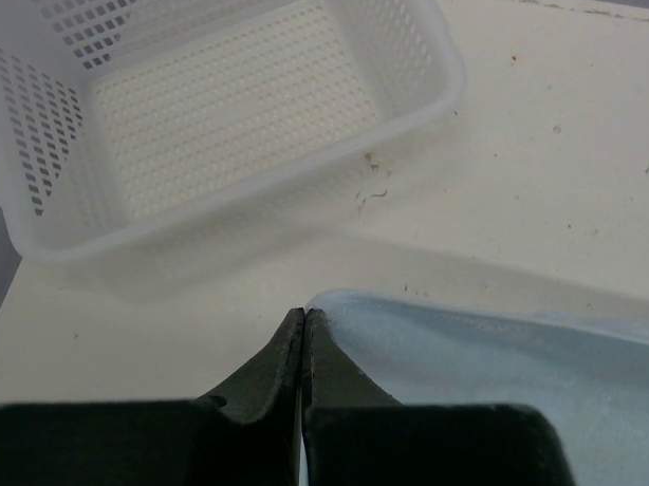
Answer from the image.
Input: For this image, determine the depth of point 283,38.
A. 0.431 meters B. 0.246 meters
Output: A.
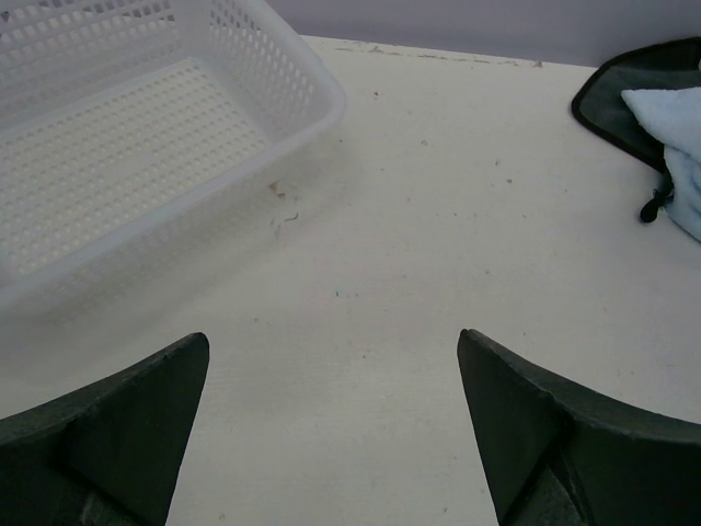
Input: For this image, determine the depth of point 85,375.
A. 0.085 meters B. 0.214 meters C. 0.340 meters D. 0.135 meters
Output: C.
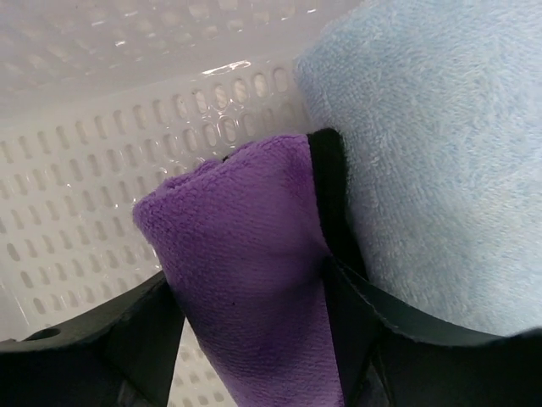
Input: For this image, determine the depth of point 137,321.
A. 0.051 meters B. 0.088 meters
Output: B.
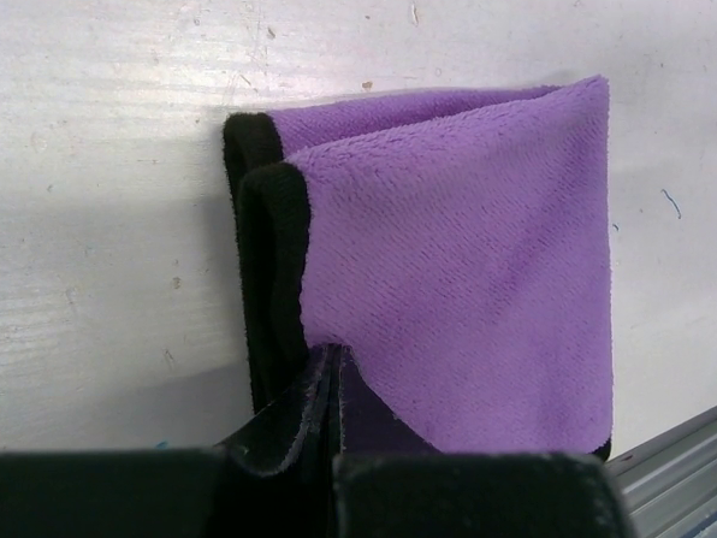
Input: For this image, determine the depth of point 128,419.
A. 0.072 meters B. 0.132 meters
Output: B.
